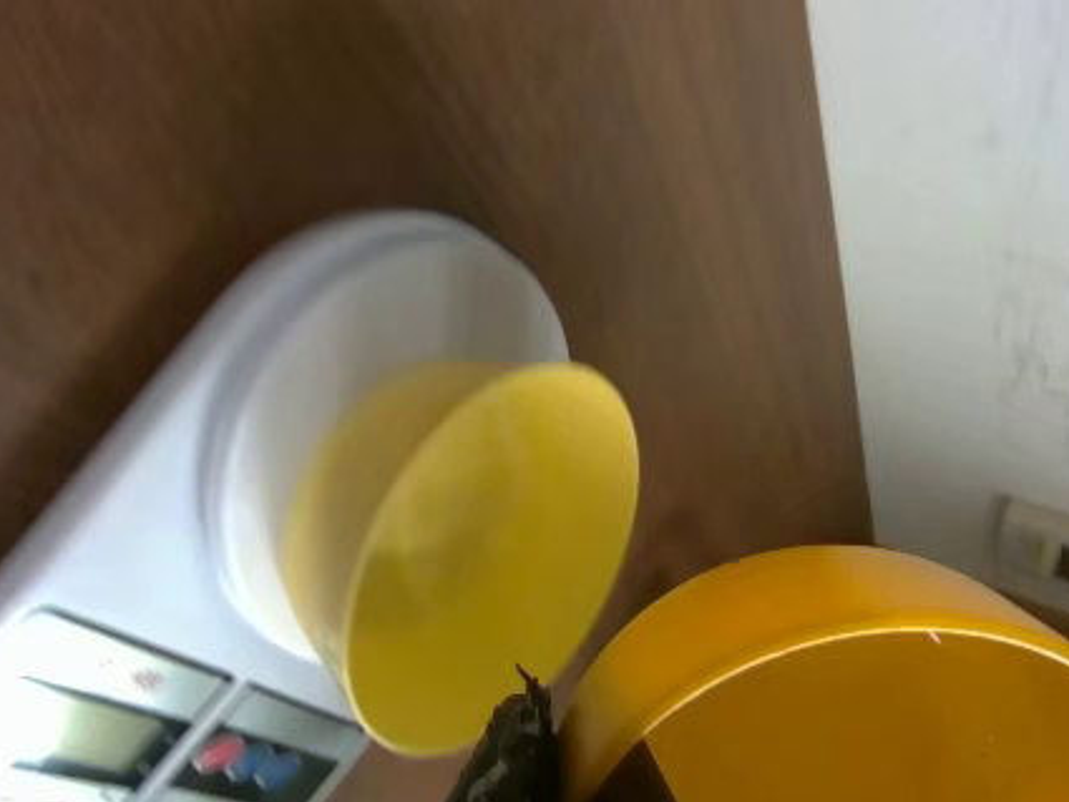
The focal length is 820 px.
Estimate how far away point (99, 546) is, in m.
0.200
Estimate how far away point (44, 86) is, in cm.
18.1
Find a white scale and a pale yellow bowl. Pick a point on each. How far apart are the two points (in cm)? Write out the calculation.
White scale: at (116, 717), depth: about 22.3 cm
Pale yellow bowl: at (464, 499), depth: about 27.7 cm
Difference in the image plane: about 10.5 cm
Depth difference = 27.7 - 22.3 = 5.4 cm
Straight-line distance = sqrt(difference in the image plane^2 + depth difference^2) = sqrt(10.5^2 + 5.4^2) = 11.8 cm
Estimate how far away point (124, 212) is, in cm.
20.3
